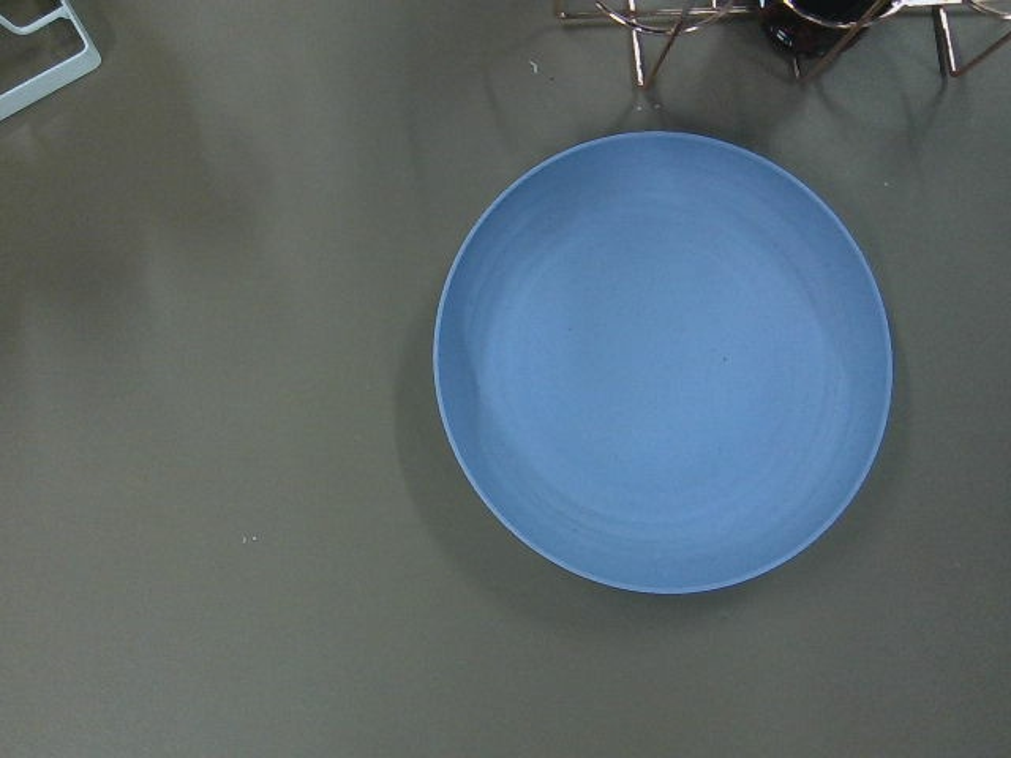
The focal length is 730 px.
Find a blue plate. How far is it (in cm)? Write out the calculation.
Pixel: (665, 348)
Endpoints: (663, 133), (663, 592)
Apparent size = 592 - 133 = 459 px
Real size ≈ 22.7 cm
Depth = focal length * real size / apparent size = 730 * 22.7 / 459 = 36.1 cm
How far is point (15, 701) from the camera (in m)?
0.348
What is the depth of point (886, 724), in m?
0.370
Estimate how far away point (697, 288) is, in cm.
38.6
